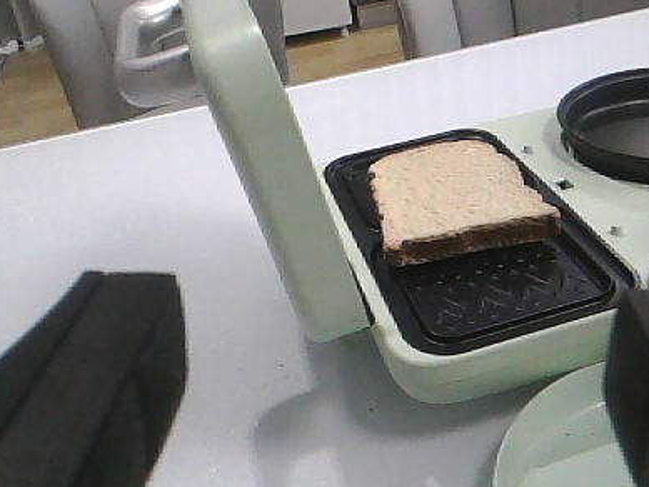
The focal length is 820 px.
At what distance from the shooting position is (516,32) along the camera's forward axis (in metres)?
1.442

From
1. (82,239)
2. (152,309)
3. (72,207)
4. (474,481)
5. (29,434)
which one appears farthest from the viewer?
(72,207)

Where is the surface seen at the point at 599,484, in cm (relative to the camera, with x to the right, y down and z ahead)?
(13.4, 11.6, 40.5)

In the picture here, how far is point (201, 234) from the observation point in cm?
68.4

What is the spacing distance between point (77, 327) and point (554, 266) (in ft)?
1.328

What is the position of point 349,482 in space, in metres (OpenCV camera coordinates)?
(0.014, 0.123, 0.443)

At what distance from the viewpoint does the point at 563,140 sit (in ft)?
1.926

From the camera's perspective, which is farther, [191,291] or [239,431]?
[191,291]

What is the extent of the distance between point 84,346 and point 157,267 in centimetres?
56.9

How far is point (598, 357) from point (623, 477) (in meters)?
0.061

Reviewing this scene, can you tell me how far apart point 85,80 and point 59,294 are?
105.7 centimetres

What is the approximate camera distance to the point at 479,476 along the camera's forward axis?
43.0 centimetres

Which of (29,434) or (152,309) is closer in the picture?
(29,434)

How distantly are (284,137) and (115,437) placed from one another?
0.254 meters

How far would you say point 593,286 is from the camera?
1.469 feet

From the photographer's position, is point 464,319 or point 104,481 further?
point 464,319

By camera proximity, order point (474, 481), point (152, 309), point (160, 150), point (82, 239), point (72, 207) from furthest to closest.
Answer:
point (160, 150)
point (72, 207)
point (82, 239)
point (474, 481)
point (152, 309)

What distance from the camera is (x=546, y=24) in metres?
1.421

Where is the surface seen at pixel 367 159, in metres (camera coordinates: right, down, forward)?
(0.033, -0.064, 0.620)

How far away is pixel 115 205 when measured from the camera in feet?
2.462

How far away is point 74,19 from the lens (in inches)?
61.68

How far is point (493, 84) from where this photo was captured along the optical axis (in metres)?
0.854
